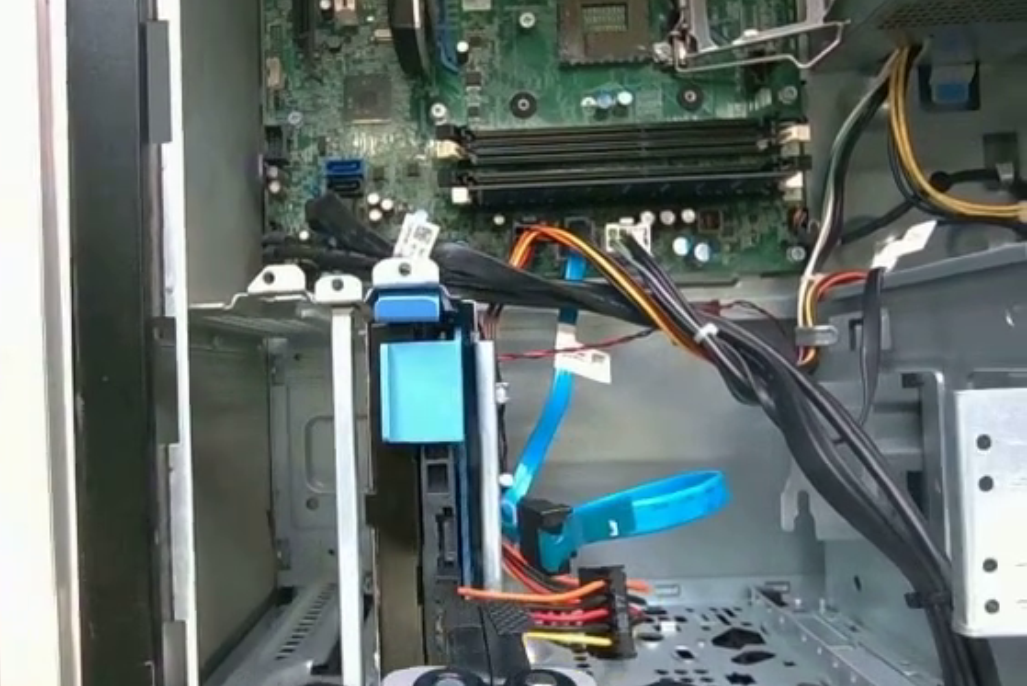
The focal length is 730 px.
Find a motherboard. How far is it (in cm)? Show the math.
Position in the image: (469, 70)
Opposite edges: (265, 92), (801, 92)
Span in the image = 801 − 265 = 536 px
Real span ≈ 24.2 cm
Distance from the camera = focal length × real span / span in the image = 730 × 24.2 / 536 = 33.0 cm
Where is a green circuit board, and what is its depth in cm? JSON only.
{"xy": [342, 102], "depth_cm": 33.5}
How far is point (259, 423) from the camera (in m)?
0.330
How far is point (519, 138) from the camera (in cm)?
32.4
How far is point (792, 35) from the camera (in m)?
0.305
